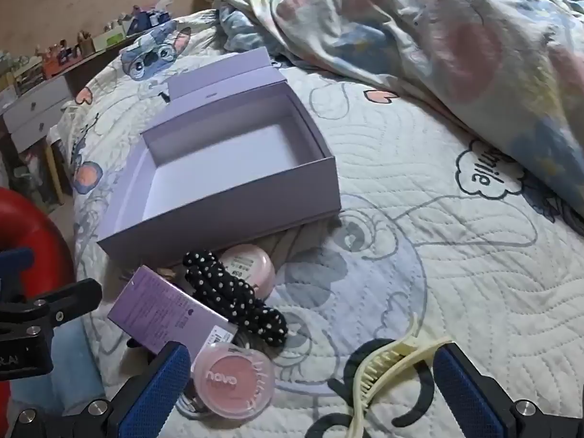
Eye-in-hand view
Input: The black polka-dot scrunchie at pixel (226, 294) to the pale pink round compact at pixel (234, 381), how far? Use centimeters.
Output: 6.1
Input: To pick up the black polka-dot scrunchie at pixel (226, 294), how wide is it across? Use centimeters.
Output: 3.0
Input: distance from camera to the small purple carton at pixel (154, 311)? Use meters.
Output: 0.186
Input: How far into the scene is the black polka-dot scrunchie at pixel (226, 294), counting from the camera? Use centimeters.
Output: 20.1
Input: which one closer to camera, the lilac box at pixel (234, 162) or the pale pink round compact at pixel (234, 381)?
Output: pale pink round compact
